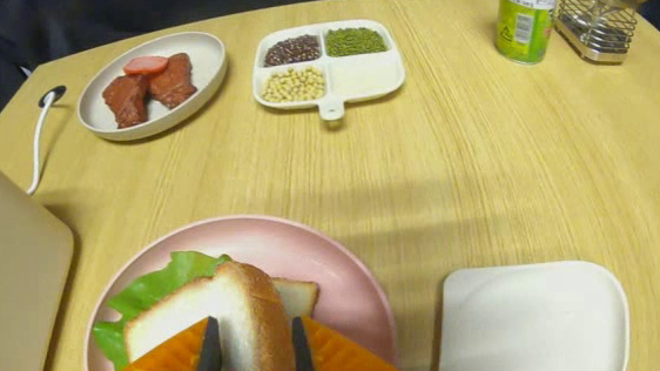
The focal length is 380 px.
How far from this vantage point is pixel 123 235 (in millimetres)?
288

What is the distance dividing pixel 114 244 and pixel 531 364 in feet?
1.075

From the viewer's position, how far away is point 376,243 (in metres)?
0.265

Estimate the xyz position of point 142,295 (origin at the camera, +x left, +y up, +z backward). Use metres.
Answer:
(0.120, -0.086, -0.224)

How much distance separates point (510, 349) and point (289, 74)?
346mm

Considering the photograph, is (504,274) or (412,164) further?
(412,164)

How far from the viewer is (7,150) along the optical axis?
39.4 cm

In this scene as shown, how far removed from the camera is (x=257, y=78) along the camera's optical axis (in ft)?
1.264

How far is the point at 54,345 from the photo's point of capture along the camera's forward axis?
0.220 m

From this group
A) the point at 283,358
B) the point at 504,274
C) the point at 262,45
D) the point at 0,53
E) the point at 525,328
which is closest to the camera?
the point at 283,358

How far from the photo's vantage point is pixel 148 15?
0.650 metres

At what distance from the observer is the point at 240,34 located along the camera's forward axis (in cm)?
49.0

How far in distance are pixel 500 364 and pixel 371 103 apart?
0.278 metres

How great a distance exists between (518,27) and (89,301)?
0.500m

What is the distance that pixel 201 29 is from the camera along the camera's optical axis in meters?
0.518

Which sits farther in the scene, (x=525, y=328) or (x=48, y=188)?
(x=48, y=188)

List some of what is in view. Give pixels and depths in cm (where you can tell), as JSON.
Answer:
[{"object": "leafy greens", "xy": [152, 292]}, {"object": "bare white tray", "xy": [533, 339], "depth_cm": 19.7}, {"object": "pink plate", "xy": [345, 281], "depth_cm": 23.5}, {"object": "wire rack", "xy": [600, 15]}, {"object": "wooden table", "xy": [552, 163], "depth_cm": 29.0}]

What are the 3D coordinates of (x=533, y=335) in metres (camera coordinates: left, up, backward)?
(-0.132, -0.106, -0.199)
